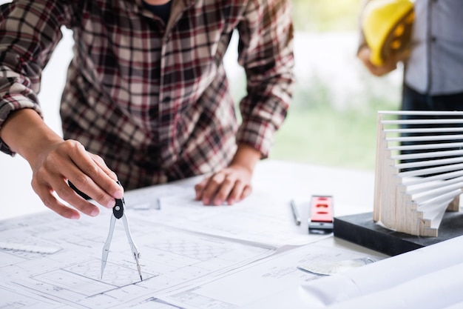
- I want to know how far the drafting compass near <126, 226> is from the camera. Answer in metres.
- Approx. 1.25 m.
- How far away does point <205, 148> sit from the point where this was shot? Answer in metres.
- Approx. 1.81 m.
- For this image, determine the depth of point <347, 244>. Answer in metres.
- Approx. 1.36 m.
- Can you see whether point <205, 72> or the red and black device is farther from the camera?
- Point <205, 72>.
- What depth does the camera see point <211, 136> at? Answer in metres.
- Approx. 1.82 m.
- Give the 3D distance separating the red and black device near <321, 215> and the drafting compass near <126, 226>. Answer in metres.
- Approx. 0.37 m.
